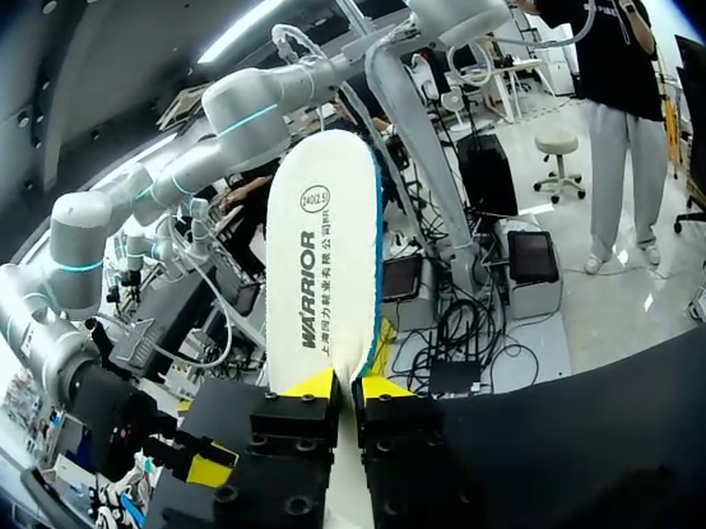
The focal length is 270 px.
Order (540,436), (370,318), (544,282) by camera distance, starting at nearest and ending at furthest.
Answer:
(370,318), (540,436), (544,282)

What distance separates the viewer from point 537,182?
1650 millimetres

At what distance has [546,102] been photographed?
2919 mm

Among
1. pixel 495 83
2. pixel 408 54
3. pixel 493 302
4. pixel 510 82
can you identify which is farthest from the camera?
pixel 495 83

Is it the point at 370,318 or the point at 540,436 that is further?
the point at 540,436

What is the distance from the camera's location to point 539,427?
0.694 feet

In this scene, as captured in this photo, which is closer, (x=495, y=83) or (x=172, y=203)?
(x=172, y=203)

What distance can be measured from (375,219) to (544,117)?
13.420 ft

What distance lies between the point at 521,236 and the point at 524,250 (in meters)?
0.08

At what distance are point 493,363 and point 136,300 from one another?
1.69 m

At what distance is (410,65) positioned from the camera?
0.67 meters

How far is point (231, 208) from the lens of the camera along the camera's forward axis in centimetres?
225.3

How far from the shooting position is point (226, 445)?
1.283ft

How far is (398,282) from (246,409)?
81.8 cm

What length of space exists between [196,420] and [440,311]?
1.05 m

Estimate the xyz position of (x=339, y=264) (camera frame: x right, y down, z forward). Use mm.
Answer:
(-6, 0, 115)

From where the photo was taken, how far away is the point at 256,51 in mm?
3355

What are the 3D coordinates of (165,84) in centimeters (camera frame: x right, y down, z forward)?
(-316.9, -310.8, 295.7)

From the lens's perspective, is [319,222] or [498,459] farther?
[498,459]

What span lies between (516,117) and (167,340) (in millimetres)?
4441

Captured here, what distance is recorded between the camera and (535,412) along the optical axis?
0.23 metres

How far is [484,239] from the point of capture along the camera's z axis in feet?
3.55

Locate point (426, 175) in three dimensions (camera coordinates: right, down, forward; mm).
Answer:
(236, -288, 813)
